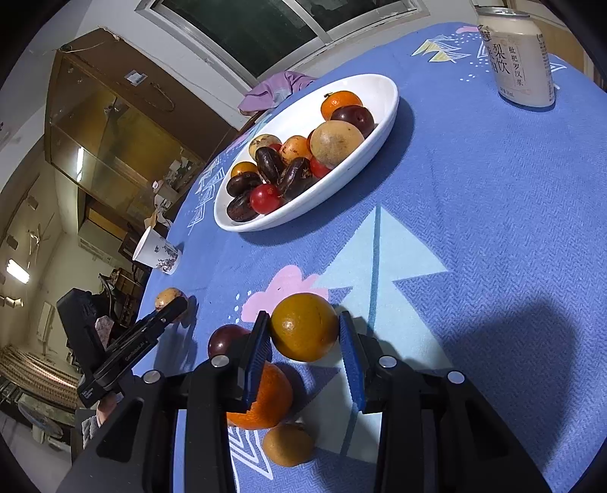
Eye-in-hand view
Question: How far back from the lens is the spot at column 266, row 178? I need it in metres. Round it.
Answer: around 0.23 metres

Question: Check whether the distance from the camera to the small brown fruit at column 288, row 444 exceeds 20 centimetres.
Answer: no

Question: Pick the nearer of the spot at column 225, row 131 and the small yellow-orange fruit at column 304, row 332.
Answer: the small yellow-orange fruit at column 304, row 332

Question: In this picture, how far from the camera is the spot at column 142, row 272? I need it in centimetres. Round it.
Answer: around 185 centimetres

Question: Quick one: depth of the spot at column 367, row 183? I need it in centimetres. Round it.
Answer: around 18 centimetres

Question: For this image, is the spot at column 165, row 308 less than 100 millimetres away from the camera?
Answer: no

